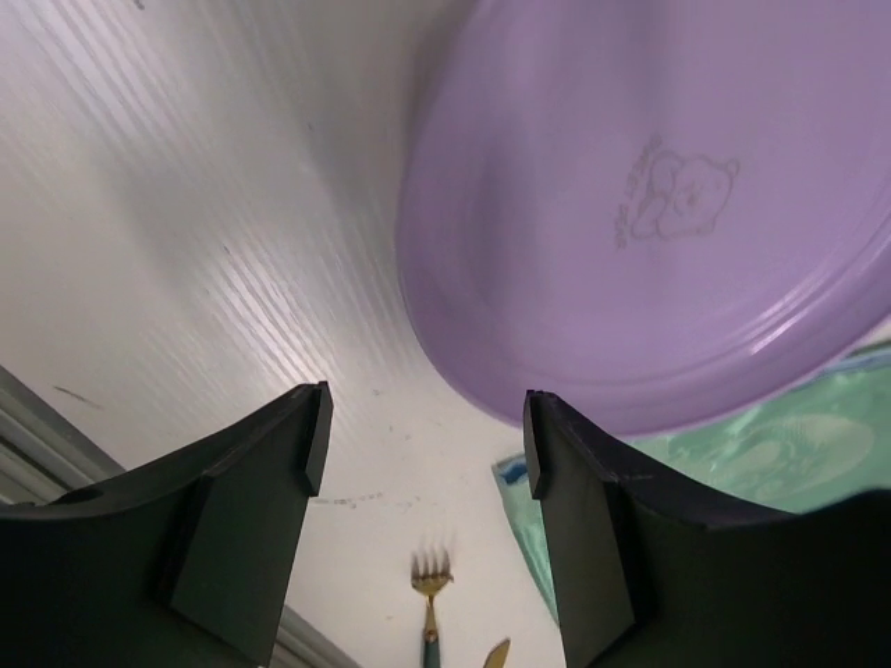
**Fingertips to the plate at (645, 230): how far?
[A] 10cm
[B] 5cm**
A

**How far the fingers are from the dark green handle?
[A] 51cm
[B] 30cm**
B

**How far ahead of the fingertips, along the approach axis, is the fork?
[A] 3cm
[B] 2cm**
B

